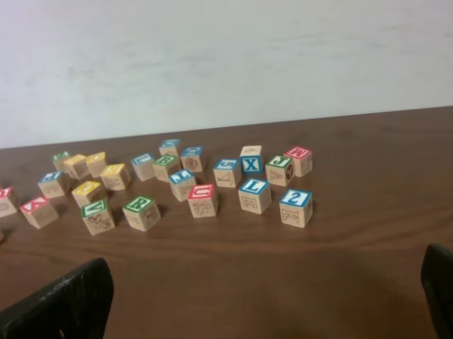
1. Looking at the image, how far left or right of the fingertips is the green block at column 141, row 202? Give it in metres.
Left 0.148 metres
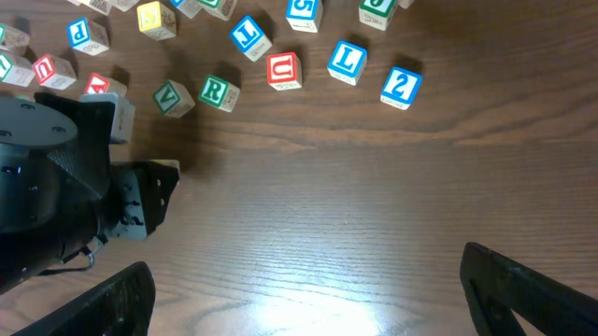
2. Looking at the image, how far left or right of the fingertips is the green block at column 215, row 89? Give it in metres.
Left 0.089 metres
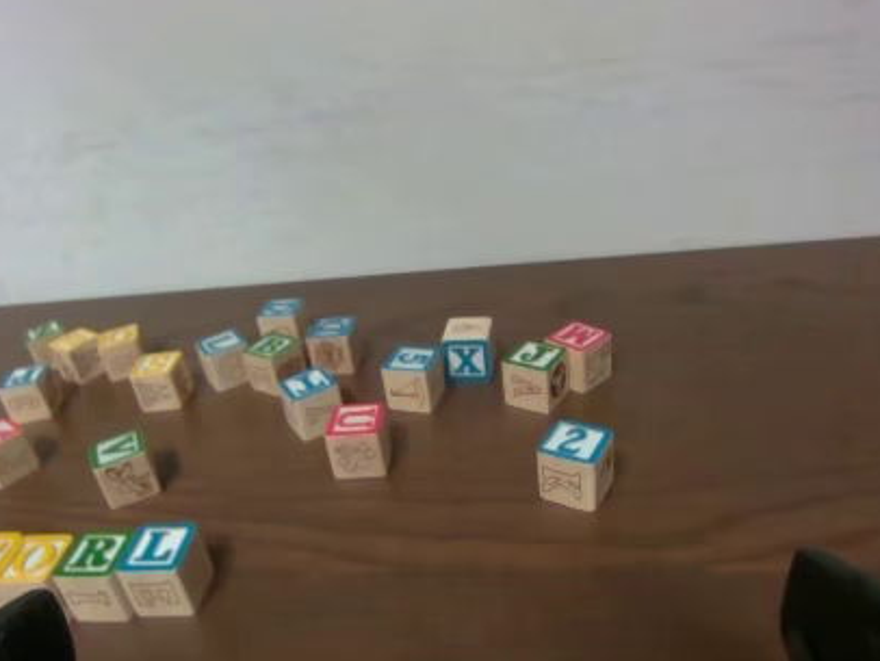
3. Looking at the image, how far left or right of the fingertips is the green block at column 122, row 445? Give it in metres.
Left 0.162 metres
